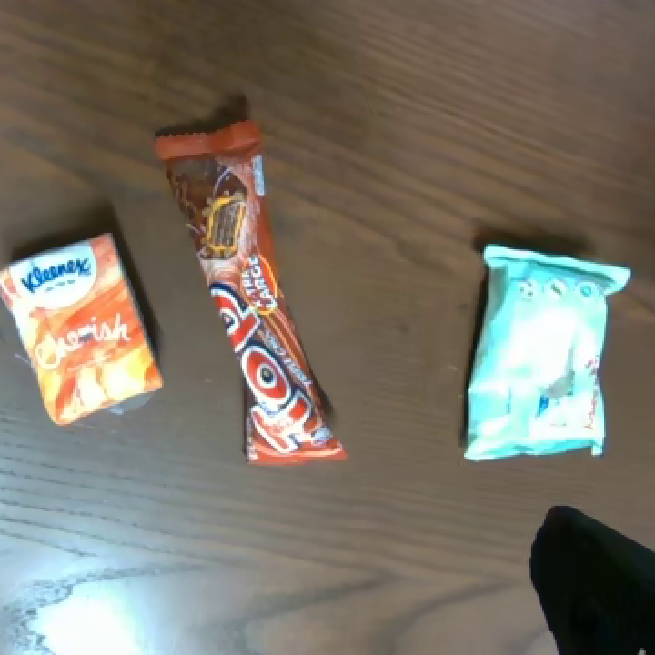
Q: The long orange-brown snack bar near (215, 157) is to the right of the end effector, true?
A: no
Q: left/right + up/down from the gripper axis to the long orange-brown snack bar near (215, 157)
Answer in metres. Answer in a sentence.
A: It's 0.016 metres left and 0.022 metres up in the gripper's frame.
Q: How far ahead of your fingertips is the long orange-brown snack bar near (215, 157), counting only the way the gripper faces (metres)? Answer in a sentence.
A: The along-axis distance from the fingertips to the long orange-brown snack bar near (215, 157) works out to 0.214 metres.
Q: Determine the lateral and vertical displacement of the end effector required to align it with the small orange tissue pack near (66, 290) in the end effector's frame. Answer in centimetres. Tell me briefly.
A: It's 7.9 centimetres left and 2.6 centimetres down.
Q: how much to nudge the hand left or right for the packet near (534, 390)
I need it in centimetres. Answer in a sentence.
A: The TCP must translate sideways to align with the packet near (534, 390), by 16.1 centimetres right.
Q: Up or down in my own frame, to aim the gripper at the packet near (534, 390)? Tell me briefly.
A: Shift down.
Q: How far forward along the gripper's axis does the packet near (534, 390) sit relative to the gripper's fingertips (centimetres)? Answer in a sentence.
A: The forward offset of the packet near (534, 390) from the gripper's fingertips along the gripper's axis is 21.5 centimetres.
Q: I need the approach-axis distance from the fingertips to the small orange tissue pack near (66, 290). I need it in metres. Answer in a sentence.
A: In the gripper's forward direction, the gap from the tips to the small orange tissue pack near (66, 290) measures 0.167 metres.
